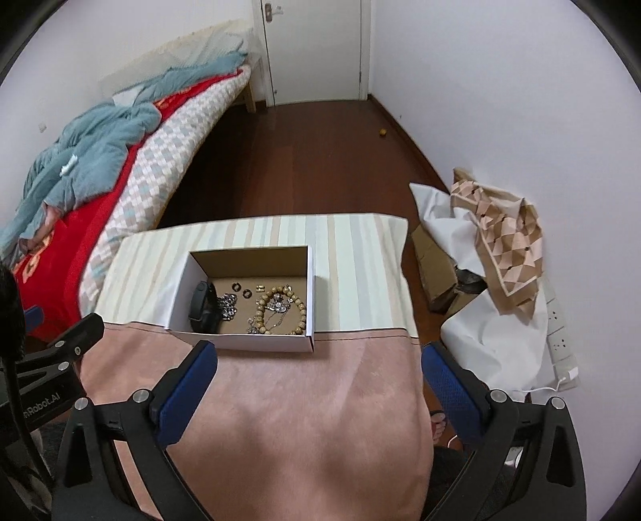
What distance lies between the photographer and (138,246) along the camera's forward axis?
42.8cm

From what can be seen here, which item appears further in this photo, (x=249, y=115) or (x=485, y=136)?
(x=249, y=115)

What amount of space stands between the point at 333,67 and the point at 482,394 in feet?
7.887

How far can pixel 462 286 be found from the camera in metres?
0.633

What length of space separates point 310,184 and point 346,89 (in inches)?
55.61

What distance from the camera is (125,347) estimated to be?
0.305m

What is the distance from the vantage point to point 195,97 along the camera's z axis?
0.932m

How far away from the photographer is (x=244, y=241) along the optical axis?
1.370ft

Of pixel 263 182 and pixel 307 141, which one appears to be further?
pixel 307 141

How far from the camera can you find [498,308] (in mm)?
560

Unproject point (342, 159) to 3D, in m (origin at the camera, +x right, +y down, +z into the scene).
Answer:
(0.139, -0.655, 1.318)

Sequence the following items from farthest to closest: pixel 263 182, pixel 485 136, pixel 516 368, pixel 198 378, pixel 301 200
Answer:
pixel 263 182 > pixel 301 200 > pixel 485 136 > pixel 516 368 > pixel 198 378

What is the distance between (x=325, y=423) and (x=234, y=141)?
5.909 ft

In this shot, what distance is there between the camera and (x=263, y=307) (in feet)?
1.125

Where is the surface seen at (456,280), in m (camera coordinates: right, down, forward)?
(0.395, 0.023, 0.633)

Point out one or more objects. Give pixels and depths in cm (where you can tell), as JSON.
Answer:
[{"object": "white cardboard box", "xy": [176, 299], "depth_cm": 28.2}, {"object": "striped cloth", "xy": [353, 273], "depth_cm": 37.4}, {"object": "silver chain", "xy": [228, 305]}, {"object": "pink cloth", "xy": [280, 401], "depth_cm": 27.8}, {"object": "black wristband", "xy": [202, 307], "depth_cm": 29.6}, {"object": "patterned cloth", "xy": [501, 241], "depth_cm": 58.5}]

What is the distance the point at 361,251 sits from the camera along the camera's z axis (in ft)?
1.298

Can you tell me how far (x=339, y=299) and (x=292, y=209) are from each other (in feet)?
2.751
